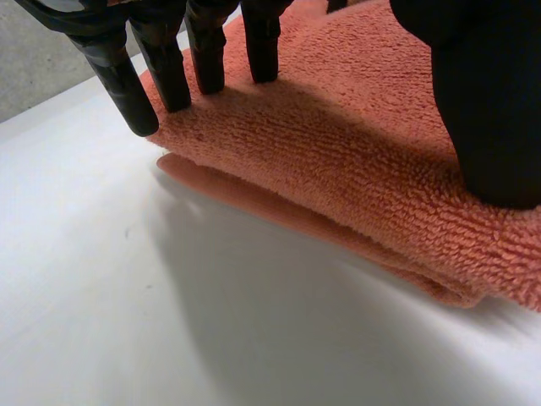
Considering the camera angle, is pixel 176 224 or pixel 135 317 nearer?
pixel 135 317

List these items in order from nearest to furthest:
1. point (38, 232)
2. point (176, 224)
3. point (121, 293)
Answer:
point (121, 293) → point (176, 224) → point (38, 232)

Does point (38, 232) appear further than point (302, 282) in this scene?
Yes

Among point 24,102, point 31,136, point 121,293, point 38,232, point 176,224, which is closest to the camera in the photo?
point 121,293

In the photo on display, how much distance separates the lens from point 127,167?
24.6cm

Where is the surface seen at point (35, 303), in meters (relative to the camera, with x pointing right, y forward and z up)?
(-0.118, 0.165, -0.049)

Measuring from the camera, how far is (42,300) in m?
0.165

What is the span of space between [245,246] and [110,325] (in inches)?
2.61

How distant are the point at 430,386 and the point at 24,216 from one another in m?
0.274

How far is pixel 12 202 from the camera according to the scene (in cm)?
26.8

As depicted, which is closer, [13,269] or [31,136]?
[13,269]

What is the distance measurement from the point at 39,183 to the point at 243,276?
237 millimetres

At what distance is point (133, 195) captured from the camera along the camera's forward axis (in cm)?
21.2

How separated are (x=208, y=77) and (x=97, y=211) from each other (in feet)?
0.400

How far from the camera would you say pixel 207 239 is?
161 mm

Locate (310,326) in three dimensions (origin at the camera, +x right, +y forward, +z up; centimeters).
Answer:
(1.4, 11.8, -4.3)

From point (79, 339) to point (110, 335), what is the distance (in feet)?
0.050

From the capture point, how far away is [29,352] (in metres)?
0.142

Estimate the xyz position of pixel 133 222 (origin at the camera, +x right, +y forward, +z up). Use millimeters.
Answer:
(-79, 190, -10)

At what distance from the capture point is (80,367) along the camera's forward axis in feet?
0.424

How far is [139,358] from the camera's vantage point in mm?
125

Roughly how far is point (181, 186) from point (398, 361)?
14.9 cm

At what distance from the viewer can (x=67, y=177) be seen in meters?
0.269
